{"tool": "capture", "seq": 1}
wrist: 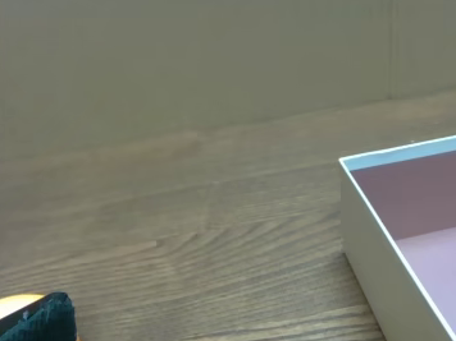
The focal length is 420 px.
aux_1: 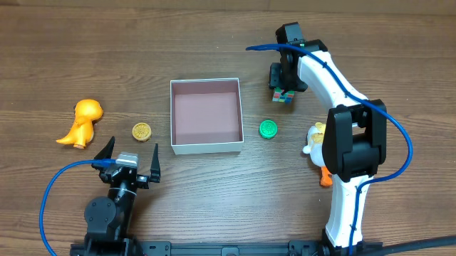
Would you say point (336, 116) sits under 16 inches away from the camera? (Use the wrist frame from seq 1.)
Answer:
No.
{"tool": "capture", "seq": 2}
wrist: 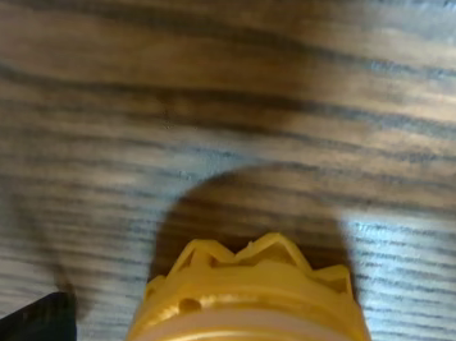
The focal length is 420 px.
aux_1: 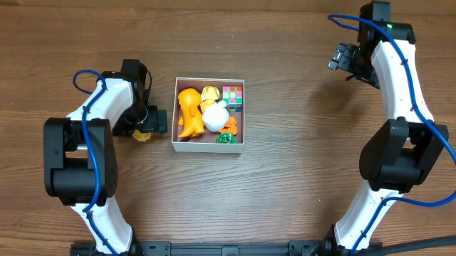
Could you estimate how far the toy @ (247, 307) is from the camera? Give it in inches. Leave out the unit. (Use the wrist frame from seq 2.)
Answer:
2.7
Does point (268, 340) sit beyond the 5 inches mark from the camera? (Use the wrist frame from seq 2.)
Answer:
No.
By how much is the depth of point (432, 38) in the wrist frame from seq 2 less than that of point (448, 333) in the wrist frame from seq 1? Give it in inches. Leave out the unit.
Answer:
4.0
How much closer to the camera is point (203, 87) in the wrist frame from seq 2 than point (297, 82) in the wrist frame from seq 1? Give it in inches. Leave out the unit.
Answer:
20.2
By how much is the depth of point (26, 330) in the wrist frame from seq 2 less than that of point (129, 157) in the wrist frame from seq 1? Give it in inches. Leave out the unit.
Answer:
19.7
